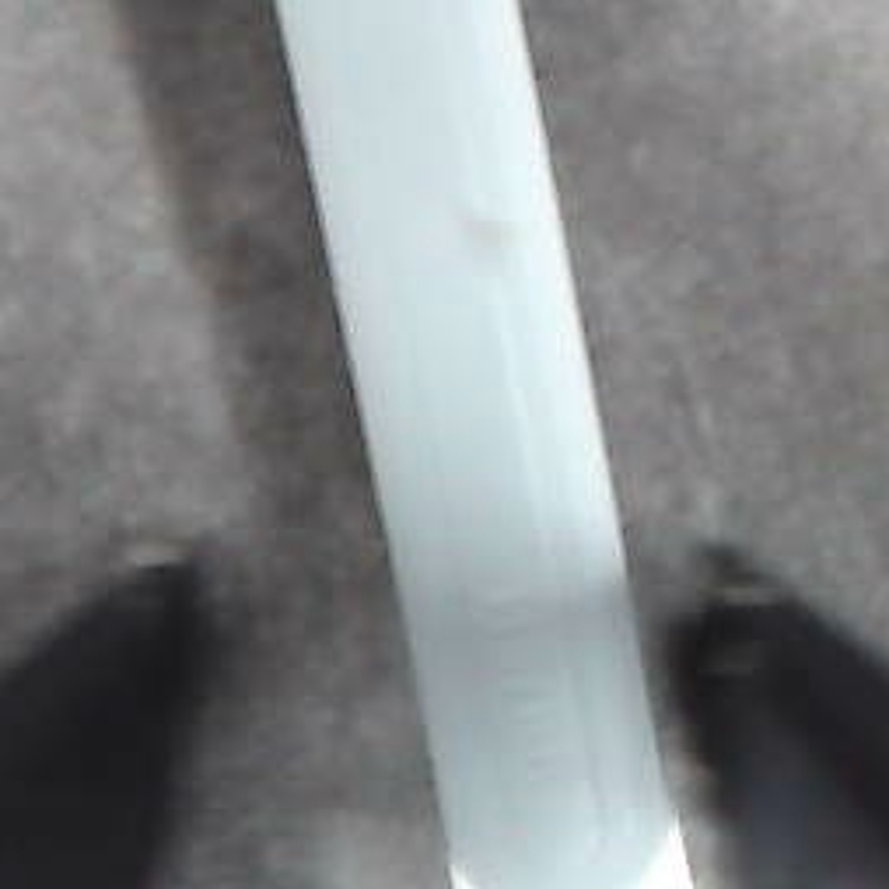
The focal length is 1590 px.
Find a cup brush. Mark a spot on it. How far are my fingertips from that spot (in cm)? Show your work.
Where the fingertips would meet: at (442, 600), depth ≈ 13.3 cm
Cup brush: at (418, 204), depth ≈ 12.2 cm
Ahead = object depth − fingertip depth = 12.2 − 13.3 = -1.1 cm
Right of the fingertips ≈ -0.2 cm
Down from the fingertips ≈ -3.3 cm
Total distance = √(ahead² + right² + down²) = √((-1.1)² + (-0.2)² + (-3.3)²) = 3.5 cm
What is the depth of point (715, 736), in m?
0.121
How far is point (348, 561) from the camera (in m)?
0.137
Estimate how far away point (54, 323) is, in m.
0.137
